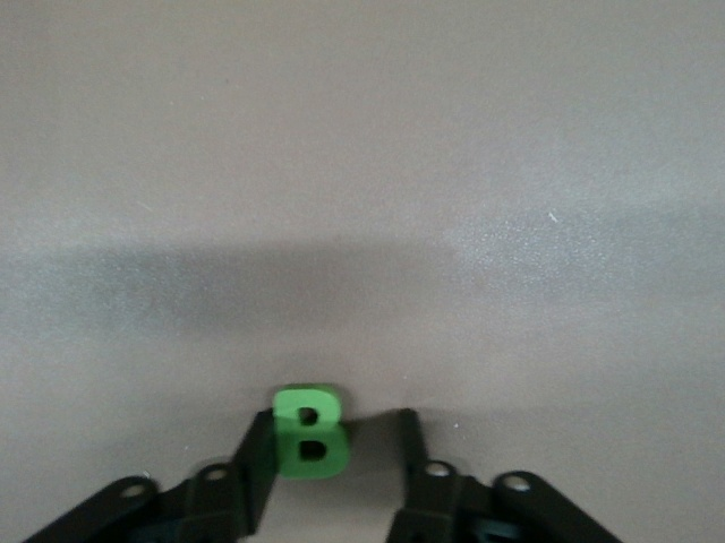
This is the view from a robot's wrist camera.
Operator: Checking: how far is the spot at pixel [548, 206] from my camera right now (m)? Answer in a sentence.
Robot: Seen from the camera, the spot at pixel [548, 206] lies at a depth of 0.154 m.
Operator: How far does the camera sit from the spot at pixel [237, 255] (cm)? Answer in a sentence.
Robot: From the lens, the spot at pixel [237, 255] is about 15.5 cm away.
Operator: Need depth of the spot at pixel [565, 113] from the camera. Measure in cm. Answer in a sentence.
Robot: The spot at pixel [565, 113] has a depth from the camera of 15.3 cm.
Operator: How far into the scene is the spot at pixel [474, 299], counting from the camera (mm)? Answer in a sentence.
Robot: Seen from the camera, the spot at pixel [474, 299] lies at a depth of 154 mm.
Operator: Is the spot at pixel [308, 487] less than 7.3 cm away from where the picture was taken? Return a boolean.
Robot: false
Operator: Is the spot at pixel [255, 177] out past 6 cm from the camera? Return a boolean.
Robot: true
